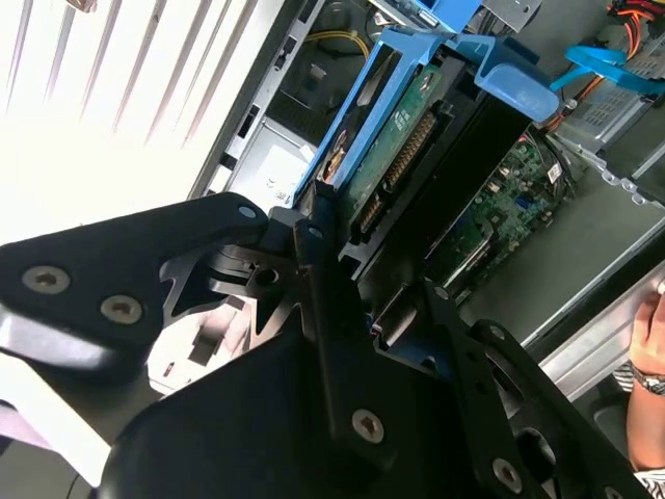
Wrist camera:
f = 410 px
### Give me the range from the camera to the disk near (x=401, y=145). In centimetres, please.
12.4 cm

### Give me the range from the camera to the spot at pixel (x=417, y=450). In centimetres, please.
6.8 cm

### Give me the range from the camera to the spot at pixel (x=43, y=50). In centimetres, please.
44.7 cm

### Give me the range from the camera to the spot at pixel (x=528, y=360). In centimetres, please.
11.2 cm

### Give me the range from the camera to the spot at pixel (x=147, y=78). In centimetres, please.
45.7 cm

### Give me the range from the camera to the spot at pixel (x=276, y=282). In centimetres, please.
11.0 cm

